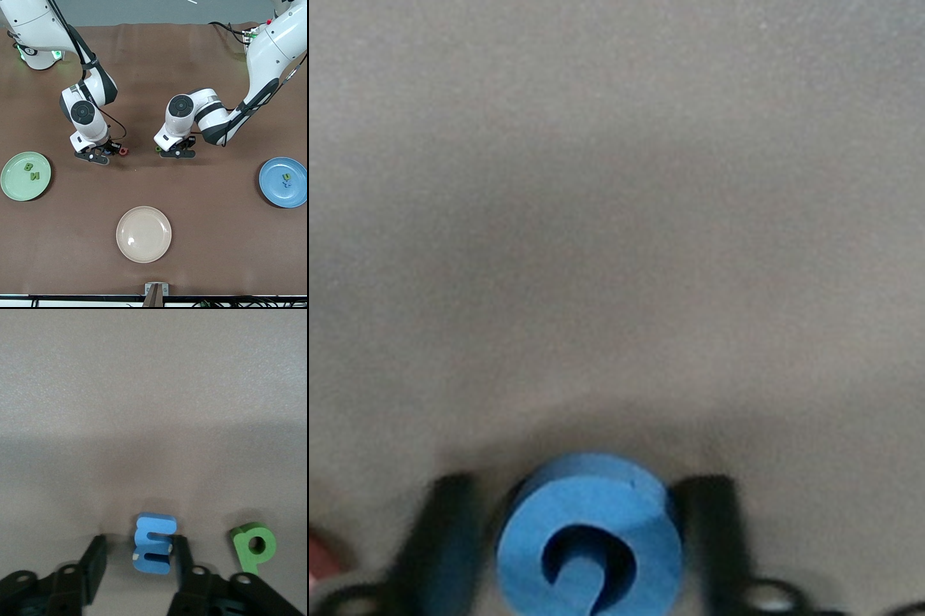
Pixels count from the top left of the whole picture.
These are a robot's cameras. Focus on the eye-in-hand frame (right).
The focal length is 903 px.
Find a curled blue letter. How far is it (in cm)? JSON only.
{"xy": [588, 551], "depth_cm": 14.9}
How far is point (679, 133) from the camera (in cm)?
14.5
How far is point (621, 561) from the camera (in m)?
0.151
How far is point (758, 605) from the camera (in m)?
0.113
